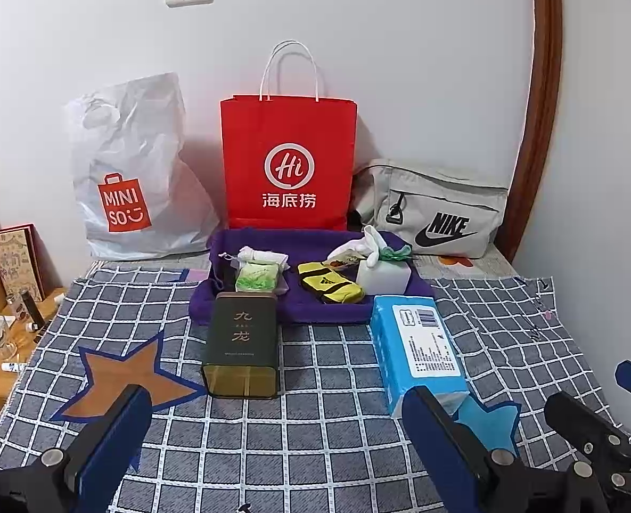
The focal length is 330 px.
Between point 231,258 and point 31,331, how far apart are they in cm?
55.4

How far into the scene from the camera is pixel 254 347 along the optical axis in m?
0.329

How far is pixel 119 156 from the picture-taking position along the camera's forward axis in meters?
0.416

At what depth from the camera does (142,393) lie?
90 mm

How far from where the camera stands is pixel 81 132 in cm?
38.9

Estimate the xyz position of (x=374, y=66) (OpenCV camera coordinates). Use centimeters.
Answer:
(12.8, -39.0, 58.4)

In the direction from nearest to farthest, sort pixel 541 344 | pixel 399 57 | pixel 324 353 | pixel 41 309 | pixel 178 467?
pixel 178 467
pixel 324 353
pixel 541 344
pixel 399 57
pixel 41 309

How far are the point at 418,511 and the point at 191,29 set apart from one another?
0.808 metres

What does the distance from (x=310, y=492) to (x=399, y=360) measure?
0.558 ft

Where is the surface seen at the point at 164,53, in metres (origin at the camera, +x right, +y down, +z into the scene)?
(-0.275, -0.411, 0.503)

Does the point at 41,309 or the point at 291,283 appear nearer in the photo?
the point at 291,283

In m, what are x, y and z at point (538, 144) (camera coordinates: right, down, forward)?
(0.571, -0.302, 0.657)

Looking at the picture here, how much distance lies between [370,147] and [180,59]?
43.0 centimetres

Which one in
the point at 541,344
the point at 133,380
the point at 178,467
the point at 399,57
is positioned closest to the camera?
the point at 178,467

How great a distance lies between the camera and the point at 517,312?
1.728 ft

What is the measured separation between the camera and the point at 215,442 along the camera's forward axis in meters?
0.284

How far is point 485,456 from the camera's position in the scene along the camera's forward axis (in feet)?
0.218

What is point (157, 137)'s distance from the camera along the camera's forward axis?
0.429m

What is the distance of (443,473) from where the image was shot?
0.242 feet

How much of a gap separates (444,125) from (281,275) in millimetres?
505

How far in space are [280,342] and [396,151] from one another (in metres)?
0.496

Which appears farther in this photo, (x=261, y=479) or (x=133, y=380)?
(x=133, y=380)
